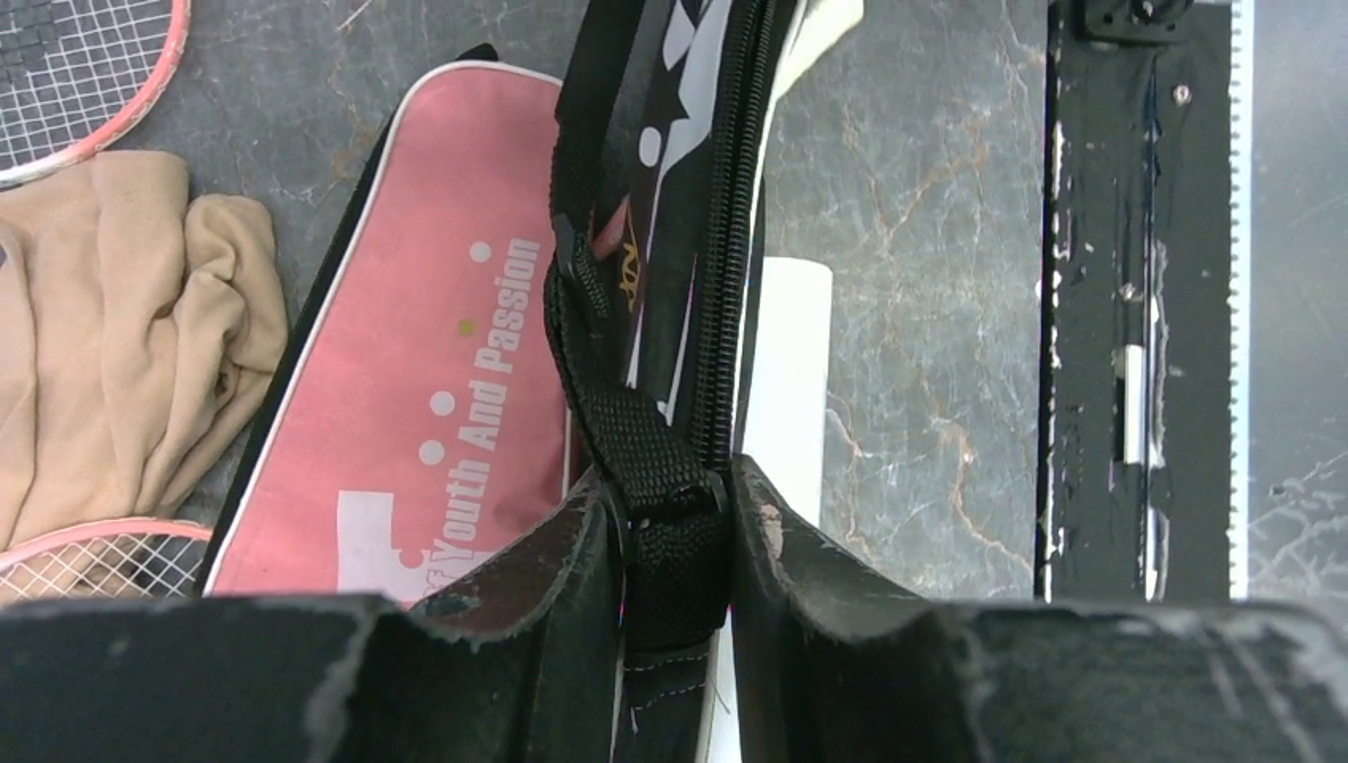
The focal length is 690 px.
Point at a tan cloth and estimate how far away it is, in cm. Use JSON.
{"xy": [142, 302], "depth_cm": 31.7}
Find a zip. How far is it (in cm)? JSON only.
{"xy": [736, 127], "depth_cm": 11.3}
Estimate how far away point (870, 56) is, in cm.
40.2
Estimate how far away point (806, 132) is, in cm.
39.6
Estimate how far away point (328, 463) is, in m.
0.322
